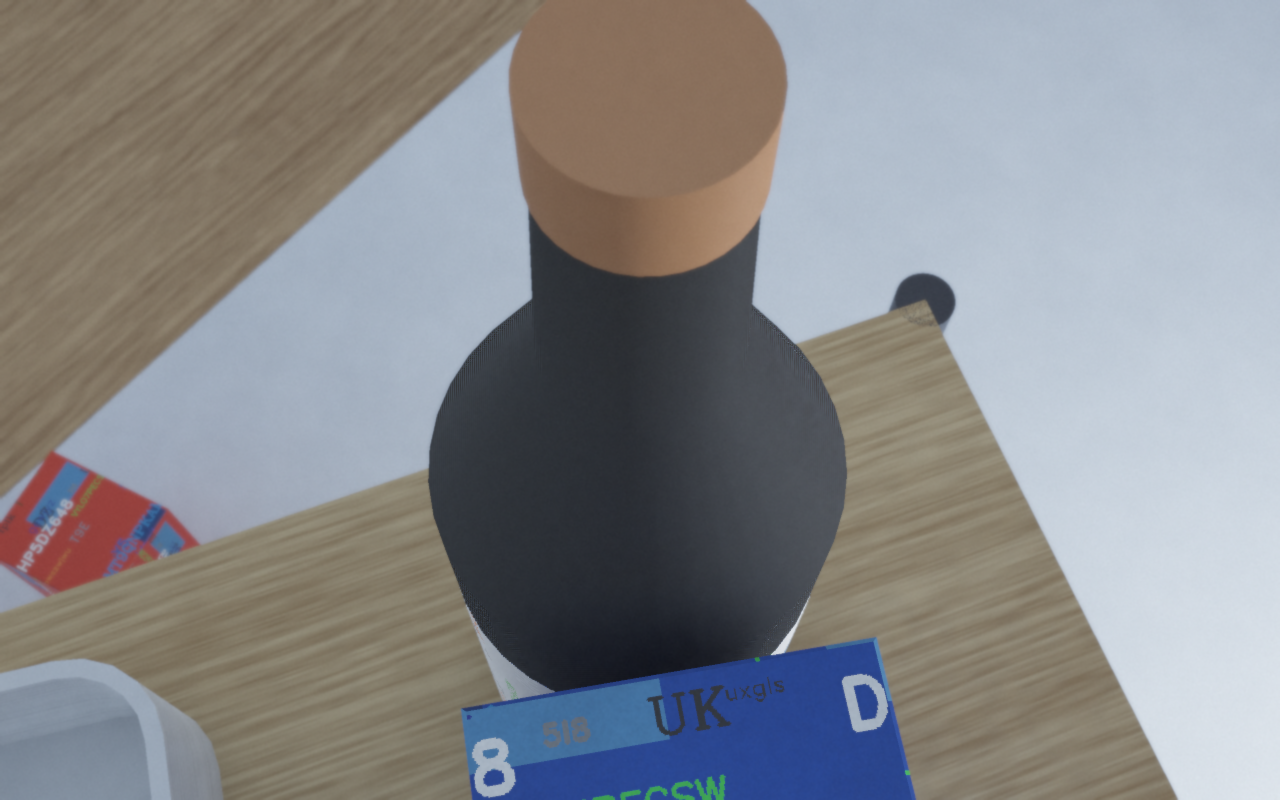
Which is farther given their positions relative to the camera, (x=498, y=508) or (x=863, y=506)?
(x=863, y=506)

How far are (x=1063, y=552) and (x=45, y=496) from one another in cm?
61.4

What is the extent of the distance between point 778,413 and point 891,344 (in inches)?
10.23

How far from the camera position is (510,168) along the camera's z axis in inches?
40.10

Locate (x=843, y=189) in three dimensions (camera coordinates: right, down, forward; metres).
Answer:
(0.145, -0.150, 1.015)

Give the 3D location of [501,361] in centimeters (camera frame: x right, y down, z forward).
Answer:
(-2.2, -0.6, 22.5)

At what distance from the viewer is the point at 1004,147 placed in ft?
3.380

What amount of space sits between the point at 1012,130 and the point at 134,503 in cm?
65.7

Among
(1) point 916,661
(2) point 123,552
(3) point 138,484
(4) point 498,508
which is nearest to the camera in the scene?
(4) point 498,508

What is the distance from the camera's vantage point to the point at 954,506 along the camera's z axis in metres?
0.452

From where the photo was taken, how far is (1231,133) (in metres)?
1.037

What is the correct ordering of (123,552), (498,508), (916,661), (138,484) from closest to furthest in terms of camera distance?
1. (498,508)
2. (916,661)
3. (123,552)
4. (138,484)

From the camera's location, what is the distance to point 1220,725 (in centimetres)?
86.7

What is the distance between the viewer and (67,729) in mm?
418

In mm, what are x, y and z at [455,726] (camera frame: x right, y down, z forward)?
(-55, 97, 423)

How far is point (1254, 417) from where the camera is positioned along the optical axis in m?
0.948

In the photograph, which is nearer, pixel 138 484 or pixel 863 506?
pixel 863 506

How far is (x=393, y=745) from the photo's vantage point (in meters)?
0.420

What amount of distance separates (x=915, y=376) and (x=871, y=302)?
0.517m

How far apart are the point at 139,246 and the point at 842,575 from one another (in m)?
1.509

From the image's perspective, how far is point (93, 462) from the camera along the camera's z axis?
92.6cm

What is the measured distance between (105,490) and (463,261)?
30.5 cm

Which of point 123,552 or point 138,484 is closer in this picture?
point 123,552
